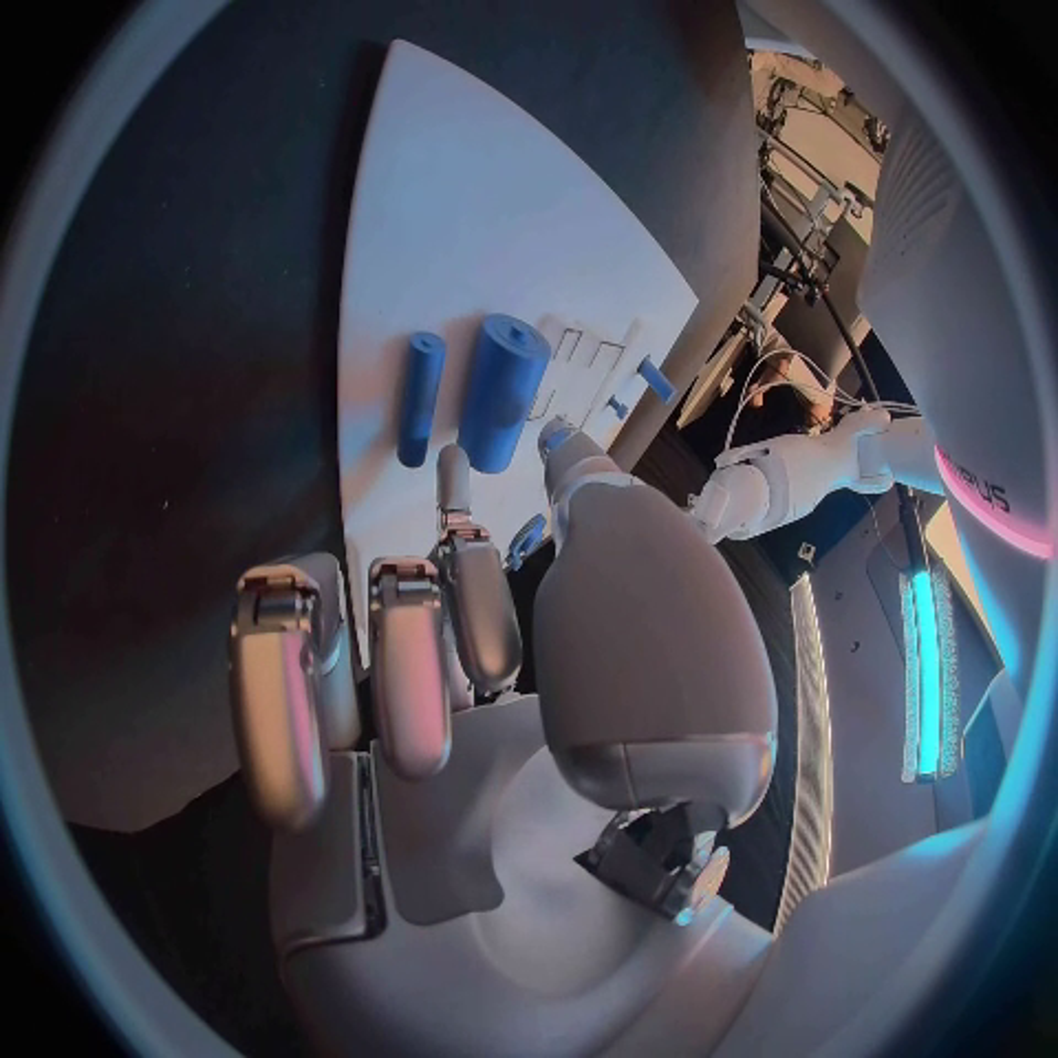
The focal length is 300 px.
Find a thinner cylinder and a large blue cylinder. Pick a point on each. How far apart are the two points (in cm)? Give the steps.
Thinner cylinder: at (422, 397), depth ≈ 11.0 cm
Large blue cylinder: at (501, 391), depth ≈ 12.1 cm
Offset in the image plane ≈ 3.1 cm
Depth offset = 12.1 - 11.0 = 1.1 cm
Straight-line distance = √(offset in the image plane² + depth offset²) = √(3.1² + 1.1²) = 3.3 cm
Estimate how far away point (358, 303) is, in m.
0.078
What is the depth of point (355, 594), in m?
0.190
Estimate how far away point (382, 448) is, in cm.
13.0
